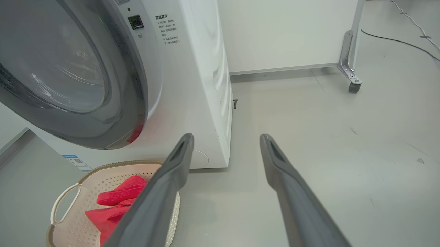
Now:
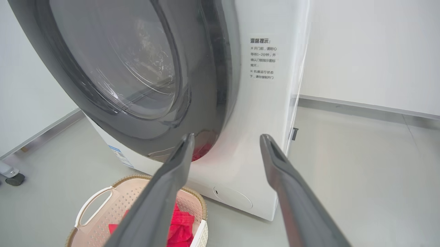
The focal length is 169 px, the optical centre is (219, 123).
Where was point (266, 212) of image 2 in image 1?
[221, 161]
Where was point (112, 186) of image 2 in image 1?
[78, 182]
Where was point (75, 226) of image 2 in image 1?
[51, 223]
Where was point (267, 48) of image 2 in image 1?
[168, 21]
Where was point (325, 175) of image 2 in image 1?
[262, 125]
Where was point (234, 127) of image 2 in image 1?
[168, 89]
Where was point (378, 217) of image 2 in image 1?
[302, 141]
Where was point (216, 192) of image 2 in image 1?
hidden
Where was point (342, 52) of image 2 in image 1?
[254, 29]
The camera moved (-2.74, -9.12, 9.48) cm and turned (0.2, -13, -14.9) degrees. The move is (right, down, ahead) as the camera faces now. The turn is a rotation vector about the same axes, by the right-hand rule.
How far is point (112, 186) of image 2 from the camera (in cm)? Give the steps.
Same point in image 1: (78, 182)
Lens distortion: small
With the camera's turn undone = (78, 182) rotated by (-0.2, 13, 14.9) degrees = (125, 146)
Disparity in y = 146 - 186 = -40 px
Pixels from centre = 146 - 123 = 23 px
Depth = (focal length * move down - pixels from centre * move ahead) / disparity = (169 * (-9.12) - 23 * 9.48) / (-40) = (-1541.28 - 218.04) / (-40) = -1759.32 / (-40) = 44.0 cm
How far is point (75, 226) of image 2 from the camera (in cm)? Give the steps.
Same point in image 1: (51, 223)
Lens distortion: too large to triangulate
Depth by eye: about 36.2 cm
